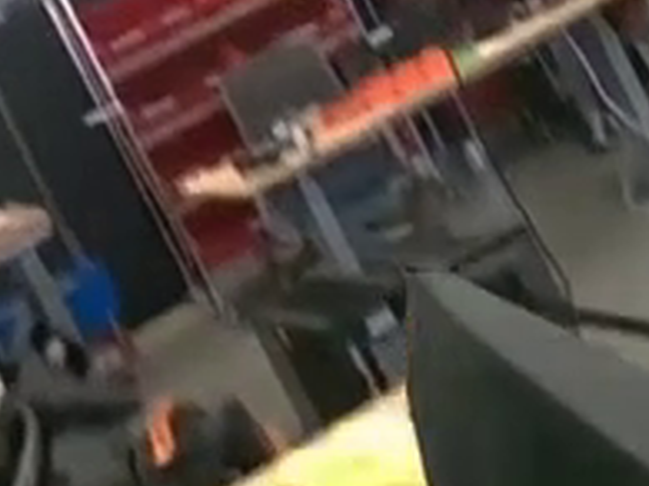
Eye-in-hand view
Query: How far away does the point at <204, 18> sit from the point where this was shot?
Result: 4.20m
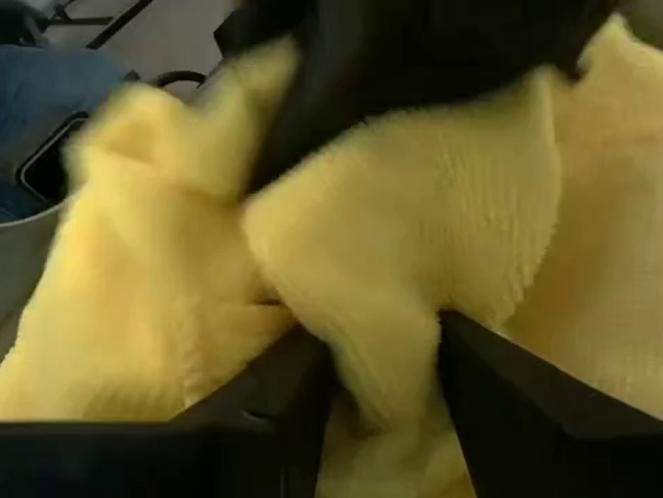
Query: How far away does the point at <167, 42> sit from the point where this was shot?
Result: 1.64m
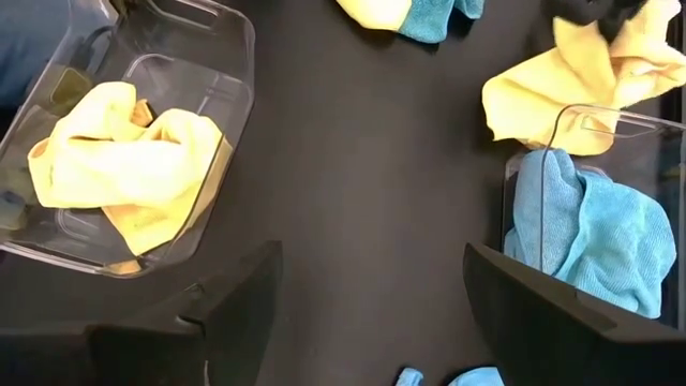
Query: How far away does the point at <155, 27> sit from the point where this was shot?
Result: 0.42m
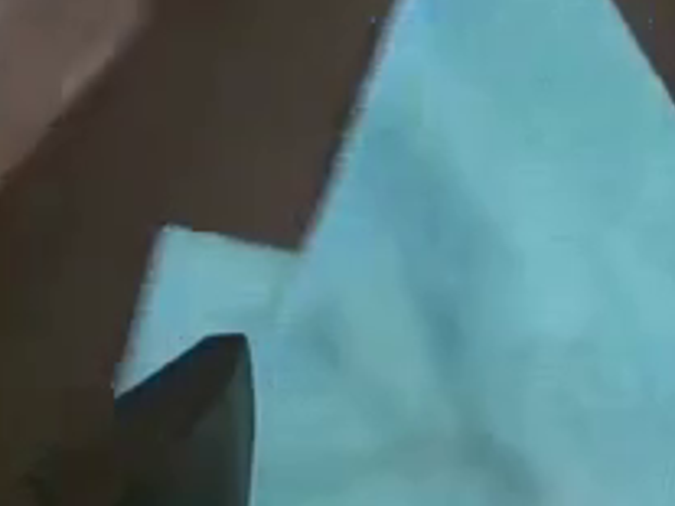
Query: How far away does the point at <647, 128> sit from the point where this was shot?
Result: 0.26m
